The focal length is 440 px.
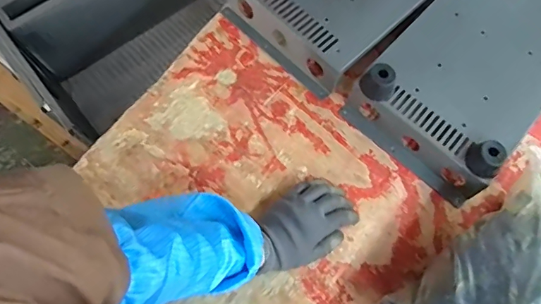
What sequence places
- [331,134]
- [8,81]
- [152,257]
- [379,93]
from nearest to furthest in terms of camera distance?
[152,257] < [379,93] < [331,134] < [8,81]

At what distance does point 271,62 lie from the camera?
0.711 metres

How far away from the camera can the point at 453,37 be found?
66.6cm

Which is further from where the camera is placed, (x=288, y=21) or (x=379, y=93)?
(x=288, y=21)

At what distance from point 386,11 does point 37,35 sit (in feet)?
2.677

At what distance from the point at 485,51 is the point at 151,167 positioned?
0.537 metres

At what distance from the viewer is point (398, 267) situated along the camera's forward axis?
59.8 cm

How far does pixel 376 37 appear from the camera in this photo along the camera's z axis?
658 millimetres

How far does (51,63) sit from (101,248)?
3.351ft

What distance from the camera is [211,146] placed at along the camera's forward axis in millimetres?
667

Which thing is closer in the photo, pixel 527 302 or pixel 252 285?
pixel 527 302

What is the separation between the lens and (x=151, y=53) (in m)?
1.273

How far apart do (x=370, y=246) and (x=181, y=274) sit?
312 millimetres

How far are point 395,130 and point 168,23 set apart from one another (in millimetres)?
840

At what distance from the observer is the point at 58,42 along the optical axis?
3.664ft

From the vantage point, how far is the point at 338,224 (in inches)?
23.16

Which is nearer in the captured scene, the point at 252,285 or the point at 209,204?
the point at 209,204

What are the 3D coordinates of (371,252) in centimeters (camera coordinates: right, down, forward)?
(14.2, 14.1, 60.6)

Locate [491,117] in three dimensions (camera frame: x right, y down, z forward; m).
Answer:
(0.313, -0.049, 0.605)

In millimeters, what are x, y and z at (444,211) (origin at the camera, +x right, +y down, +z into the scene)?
(251, 87, 616)

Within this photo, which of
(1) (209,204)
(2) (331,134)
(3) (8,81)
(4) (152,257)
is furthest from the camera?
(3) (8,81)

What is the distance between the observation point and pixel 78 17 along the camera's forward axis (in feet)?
3.585

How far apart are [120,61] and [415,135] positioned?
3.047ft
